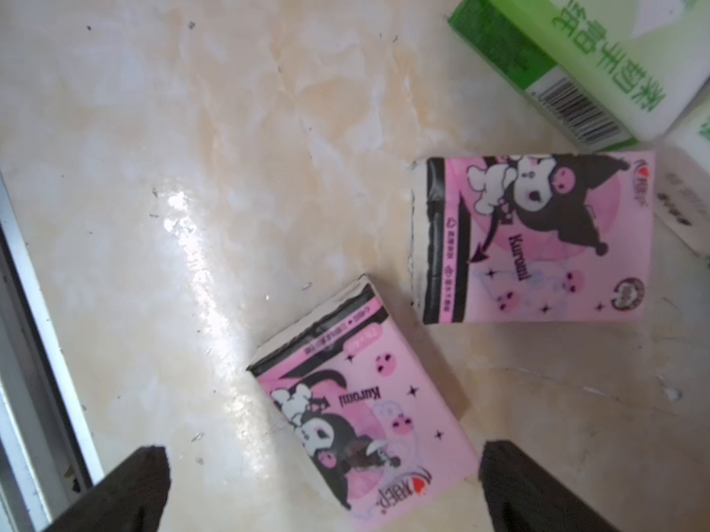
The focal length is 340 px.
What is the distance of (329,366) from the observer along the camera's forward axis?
11.8 centimetres

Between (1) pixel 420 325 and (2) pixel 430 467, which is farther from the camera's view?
(1) pixel 420 325

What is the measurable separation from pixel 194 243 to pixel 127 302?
0.126 feet

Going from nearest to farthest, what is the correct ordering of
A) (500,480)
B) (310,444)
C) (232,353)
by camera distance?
1. (500,480)
2. (310,444)
3. (232,353)

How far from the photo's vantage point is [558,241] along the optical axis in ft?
0.398

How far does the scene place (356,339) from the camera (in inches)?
4.65

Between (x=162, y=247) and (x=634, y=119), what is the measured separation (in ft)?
0.568

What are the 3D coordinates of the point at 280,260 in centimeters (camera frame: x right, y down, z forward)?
(-3.2, -0.2, 14.1)

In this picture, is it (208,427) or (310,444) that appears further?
(208,427)

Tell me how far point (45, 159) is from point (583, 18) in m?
0.201

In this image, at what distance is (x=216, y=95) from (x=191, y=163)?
0.088 ft

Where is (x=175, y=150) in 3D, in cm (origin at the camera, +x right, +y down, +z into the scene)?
(-7.4, -4.4, 13.4)

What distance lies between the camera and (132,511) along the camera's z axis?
7.4 cm

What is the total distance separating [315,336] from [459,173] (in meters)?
0.070

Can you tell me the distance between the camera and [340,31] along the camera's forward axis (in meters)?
0.137

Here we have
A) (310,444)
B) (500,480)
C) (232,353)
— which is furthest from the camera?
(232,353)

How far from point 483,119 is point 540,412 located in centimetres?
11.6

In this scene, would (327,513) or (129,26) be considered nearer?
(129,26)

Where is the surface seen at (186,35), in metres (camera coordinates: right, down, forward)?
(-0.067, -0.085, 0.131)

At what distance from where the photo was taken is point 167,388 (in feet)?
0.461

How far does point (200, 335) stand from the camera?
14.0cm

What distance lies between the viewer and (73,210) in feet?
0.433

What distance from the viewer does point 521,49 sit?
0.124m
